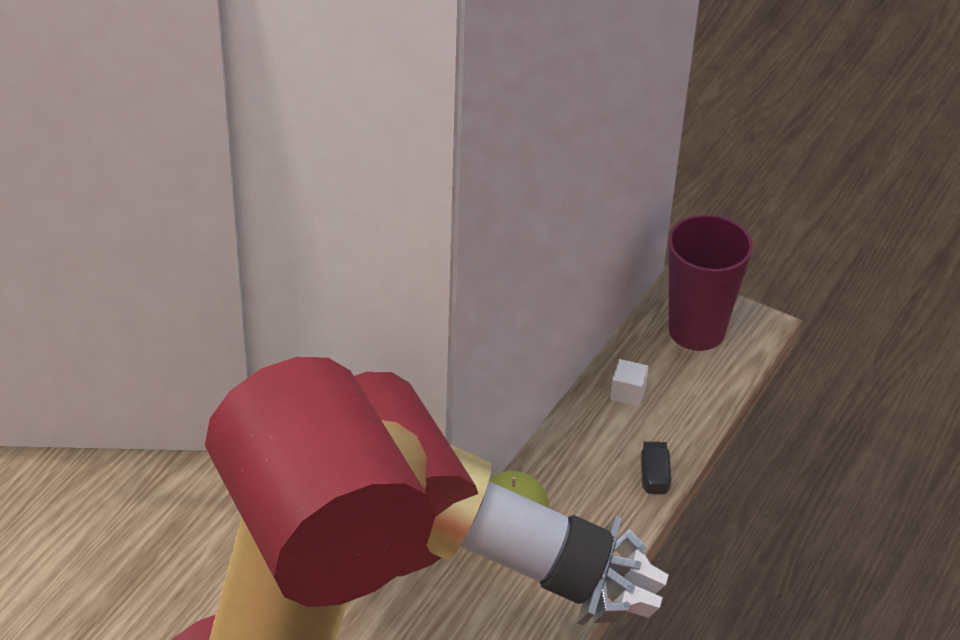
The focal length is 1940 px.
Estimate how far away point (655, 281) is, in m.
1.897
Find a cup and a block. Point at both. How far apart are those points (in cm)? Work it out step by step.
Cup: pixel (700, 288), depth ≈ 176.3 cm
Block: pixel (629, 382), depth ≈ 176.1 cm
Gap across the image ≈ 10.7 cm
Depth gap = 176.3 - 176.1 = 0.2 cm
Straight-line distance = sqrt(gap across the image^2 + depth gap^2) = sqrt(10.7^2 + 0.2^2) = 10.7 cm
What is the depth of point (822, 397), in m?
3.066
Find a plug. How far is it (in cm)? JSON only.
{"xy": [655, 467], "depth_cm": 170.1}
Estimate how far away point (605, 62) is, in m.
1.541
